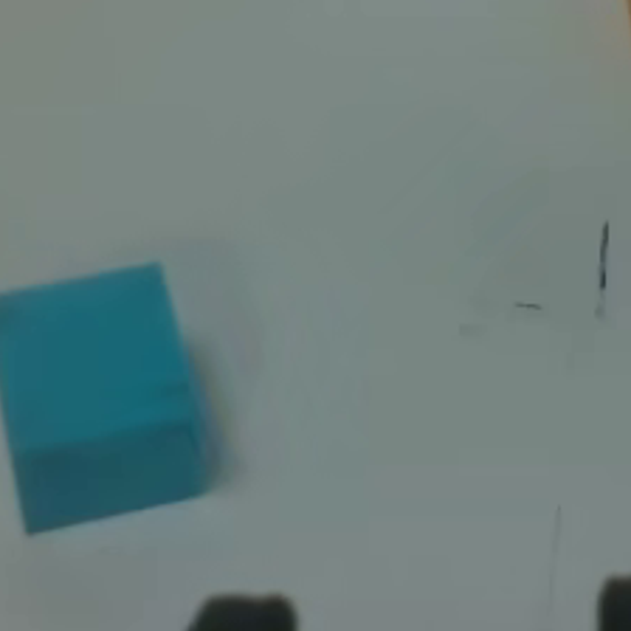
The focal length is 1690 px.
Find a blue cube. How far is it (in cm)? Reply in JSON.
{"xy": [94, 392], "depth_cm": 36.0}
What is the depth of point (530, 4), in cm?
49.4
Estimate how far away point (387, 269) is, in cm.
43.4
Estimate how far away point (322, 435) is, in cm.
40.3
